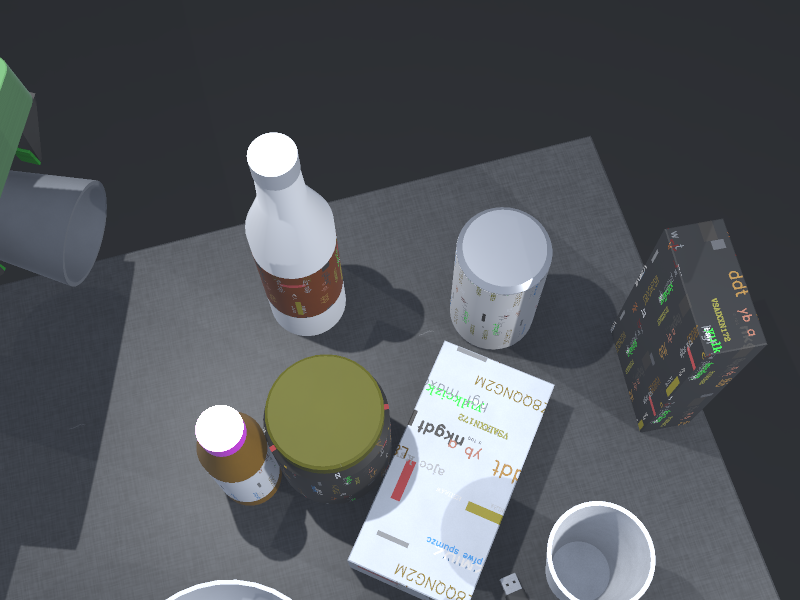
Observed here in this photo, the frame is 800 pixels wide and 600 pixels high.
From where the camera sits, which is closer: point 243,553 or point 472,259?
point 472,259

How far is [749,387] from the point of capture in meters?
1.546

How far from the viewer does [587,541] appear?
28.54 inches

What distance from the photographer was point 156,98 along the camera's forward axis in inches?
68.87

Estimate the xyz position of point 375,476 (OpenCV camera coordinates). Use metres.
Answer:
(-0.017, 0.126, 0.715)

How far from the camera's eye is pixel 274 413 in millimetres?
658

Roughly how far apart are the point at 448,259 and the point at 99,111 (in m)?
1.119

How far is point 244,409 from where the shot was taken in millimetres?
771

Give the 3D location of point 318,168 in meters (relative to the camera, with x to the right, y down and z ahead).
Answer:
(-0.138, -0.222, 1.695)

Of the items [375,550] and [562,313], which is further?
[562,313]

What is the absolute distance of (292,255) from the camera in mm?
659

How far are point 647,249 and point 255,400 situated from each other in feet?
3.330

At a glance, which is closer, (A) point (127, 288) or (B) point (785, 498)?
(A) point (127, 288)

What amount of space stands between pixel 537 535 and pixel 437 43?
4.028 ft

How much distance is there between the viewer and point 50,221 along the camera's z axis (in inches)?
27.19

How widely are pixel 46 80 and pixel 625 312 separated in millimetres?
1350

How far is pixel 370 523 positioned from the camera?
2.293 ft
